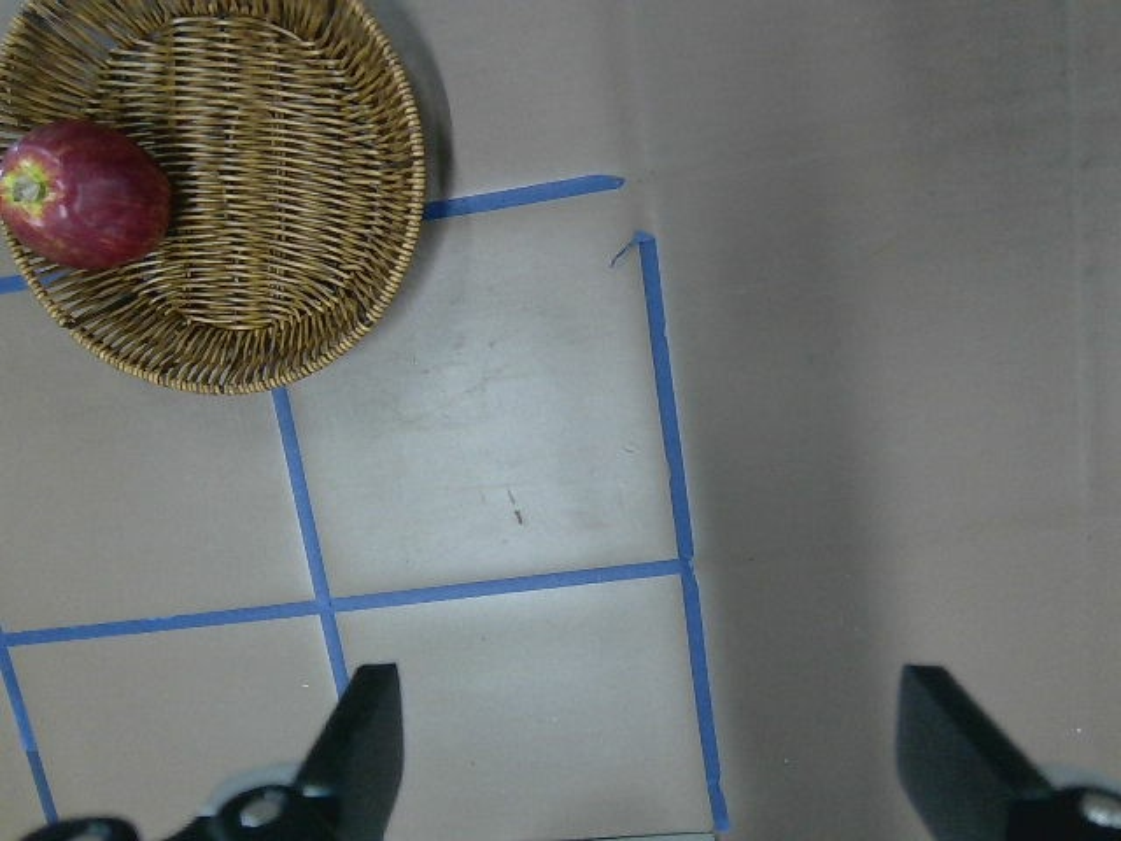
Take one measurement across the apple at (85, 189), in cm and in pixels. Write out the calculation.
Actual size ≈ 7.7 cm
Edges: (85, 121), (85, 268)
Apparent size = 268 - 121 = 147 px
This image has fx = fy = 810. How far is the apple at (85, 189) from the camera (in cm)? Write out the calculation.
Depth = focal length × actual size / apparent size = 810 × 7.7 / 147 = 42.4 cm
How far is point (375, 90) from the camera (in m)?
0.451
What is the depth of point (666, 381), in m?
0.488
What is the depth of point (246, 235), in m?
0.485
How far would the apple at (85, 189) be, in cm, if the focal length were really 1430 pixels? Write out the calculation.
Depth = focal length × actual size / apparent size = 1430 × 7.7 / 147 = 74.9 cm
